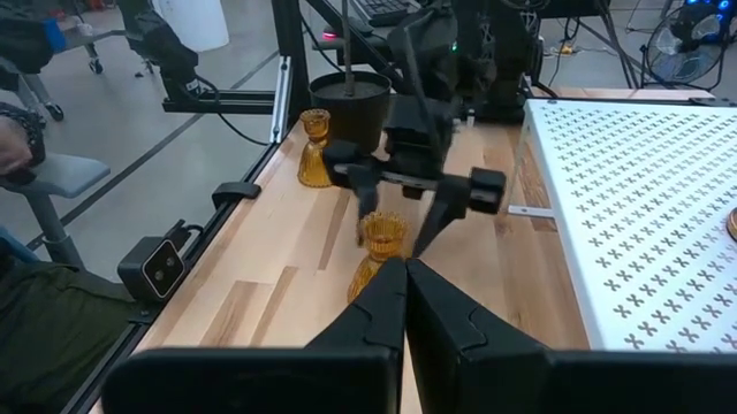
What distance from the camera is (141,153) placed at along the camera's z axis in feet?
8.054

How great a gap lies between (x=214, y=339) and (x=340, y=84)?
40.4 centimetres

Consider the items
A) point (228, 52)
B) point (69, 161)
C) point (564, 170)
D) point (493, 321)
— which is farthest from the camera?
point (228, 52)

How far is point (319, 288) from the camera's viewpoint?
0.364 m

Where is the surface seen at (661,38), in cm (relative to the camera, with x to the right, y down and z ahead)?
(228.5, -132.4, 286.5)

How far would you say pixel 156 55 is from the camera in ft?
2.155

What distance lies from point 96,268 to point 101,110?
6.756 feet

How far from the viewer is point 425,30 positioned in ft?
1.106

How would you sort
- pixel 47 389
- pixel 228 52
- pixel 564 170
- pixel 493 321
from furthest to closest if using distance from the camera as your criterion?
pixel 228 52, pixel 47 389, pixel 564 170, pixel 493 321

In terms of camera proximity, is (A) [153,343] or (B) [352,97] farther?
(B) [352,97]

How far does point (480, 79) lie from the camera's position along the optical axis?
42.2cm

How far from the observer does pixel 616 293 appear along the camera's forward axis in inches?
7.00

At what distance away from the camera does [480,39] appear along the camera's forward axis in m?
0.412

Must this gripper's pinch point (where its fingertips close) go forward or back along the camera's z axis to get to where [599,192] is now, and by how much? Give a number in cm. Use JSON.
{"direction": "forward", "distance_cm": 13.1}

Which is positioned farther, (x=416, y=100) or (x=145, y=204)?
(x=145, y=204)

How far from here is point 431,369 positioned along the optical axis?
0.073m

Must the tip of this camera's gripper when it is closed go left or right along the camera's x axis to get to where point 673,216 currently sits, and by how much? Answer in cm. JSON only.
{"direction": "right", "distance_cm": 17.1}

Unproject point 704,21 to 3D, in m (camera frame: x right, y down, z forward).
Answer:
(2.493, -1.390, 2.740)

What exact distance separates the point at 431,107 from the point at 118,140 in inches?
115.98

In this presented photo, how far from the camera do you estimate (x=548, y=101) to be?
354 millimetres

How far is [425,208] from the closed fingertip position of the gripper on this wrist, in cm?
35.7

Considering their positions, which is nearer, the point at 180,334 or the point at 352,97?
the point at 180,334

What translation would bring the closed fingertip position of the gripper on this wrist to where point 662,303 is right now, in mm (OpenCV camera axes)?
(127, 26, 63)

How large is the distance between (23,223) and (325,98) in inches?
82.85

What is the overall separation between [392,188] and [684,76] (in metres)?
3.529

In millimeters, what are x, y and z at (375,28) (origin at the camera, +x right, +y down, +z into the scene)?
(21, -463, 950)

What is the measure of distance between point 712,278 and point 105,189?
8.443 ft
